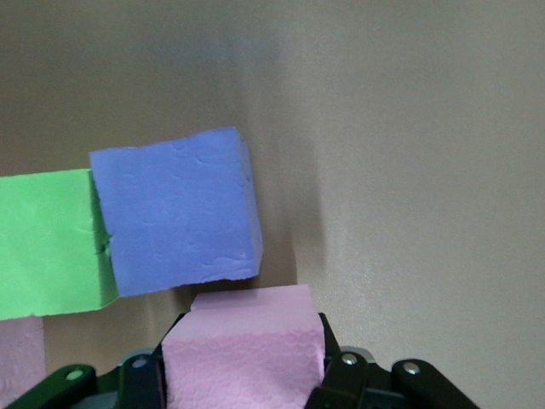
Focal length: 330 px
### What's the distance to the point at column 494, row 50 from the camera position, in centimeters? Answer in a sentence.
In this image, the depth of the point at column 494, row 50 is roughly 18.7 centimeters.

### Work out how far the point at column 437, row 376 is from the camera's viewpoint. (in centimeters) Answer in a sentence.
The distance between the lens and the point at column 437, row 376 is 10.2 centimeters.

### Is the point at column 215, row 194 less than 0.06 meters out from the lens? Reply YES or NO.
NO

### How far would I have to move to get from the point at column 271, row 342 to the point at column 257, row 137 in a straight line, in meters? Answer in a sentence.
The distance of the point at column 271, row 342 from the point at column 257, row 137 is about 0.116 meters.

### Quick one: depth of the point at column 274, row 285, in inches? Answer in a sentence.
The point at column 274, row 285 has a depth from the camera of 7.8 inches.

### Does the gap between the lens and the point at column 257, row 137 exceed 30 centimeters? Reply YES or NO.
NO

